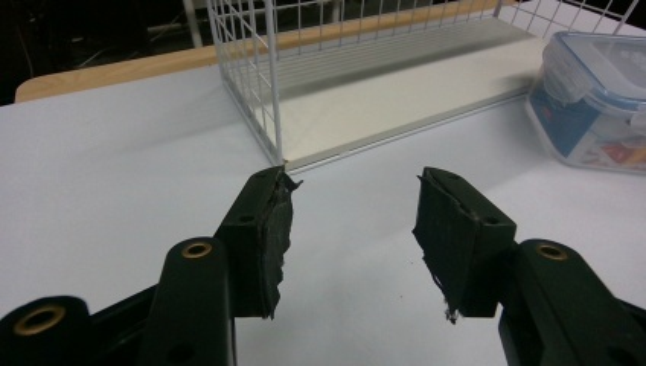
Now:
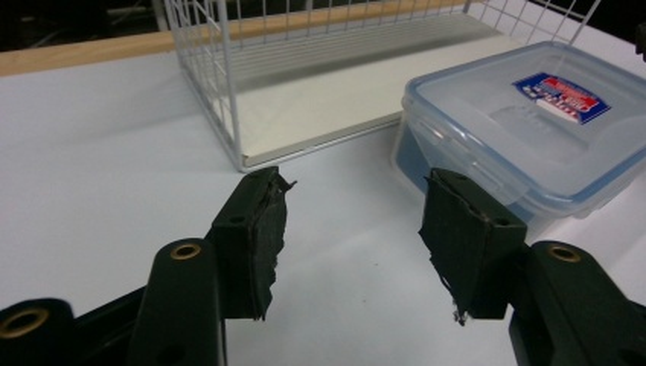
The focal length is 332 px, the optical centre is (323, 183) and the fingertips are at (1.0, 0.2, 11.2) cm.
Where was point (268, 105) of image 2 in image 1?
[305, 113]
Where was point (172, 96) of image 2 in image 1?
[214, 107]
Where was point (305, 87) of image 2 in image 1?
[339, 95]
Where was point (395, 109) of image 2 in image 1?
[427, 113]
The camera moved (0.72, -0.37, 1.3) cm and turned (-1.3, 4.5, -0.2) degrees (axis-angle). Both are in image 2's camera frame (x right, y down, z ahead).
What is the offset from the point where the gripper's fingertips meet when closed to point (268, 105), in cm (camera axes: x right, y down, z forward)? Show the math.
Match in image 1: (305, 113)
Lens distortion: small
Corrected for the turn = (305, 113) rotated by (1.3, -4.5, 0.2) degrees = (279, 104)
Parallax in x = 279 − 268 = 11 px
Pixels from centre = 279 − 323 = -44 px
Depth = (focal length × move right − pixels from centre × move ahead) ÷ parallax = (332 × 0.72 − (-44) × 1.3) ÷ 11 = (239.04 − (-57.2)) ÷ 11 = 296.24 ÷ 11 = 26.9 cm
Right of the camera = (x − centre x) × depth ÷ focal length = (268 − 323) × 26.9 ÷ 332 = -4.5 cm
Down from the camera = (y − centre y) × depth ÷ focal length = (105 − 183) × 26.9 ÷ 332 = -6.3 cm
Offset = (right, down, depth) − fingertips = (-4.5, -6.3, 26.9) − (1.0, 0.2, 11.2) = (-5.5, -6.5, 15.7) cm
Between the fingers? no
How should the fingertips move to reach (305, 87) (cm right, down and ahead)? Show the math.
Match in image 1: (339, 95)
Lens distortion: small
Corrected for the turn = (339, 95) rotated by (1.3, -4.5, 0.2) degrees = (313, 87)
Parallax in x = 313 − 305 = 8 px, too small to triangulate
Depth ≈ 30.1 cm
Right of the camera = (x − centre x) × depth ÷ focal length = (305 − 323) × 30.1 ÷ 332 = -1.6 cm
Down from the camera = (y − centre y) × depth ÷ focal length = (87 − 183) × 30.1 ÷ 332 = -8.7 cm
Offset = (right, down, depth) − fingertips = (-1.6, -8.7, 30.1) − (1.0, 0.2, 11.2) = (-2.6, -8.9, 18.9) cm
Between the fingers? no
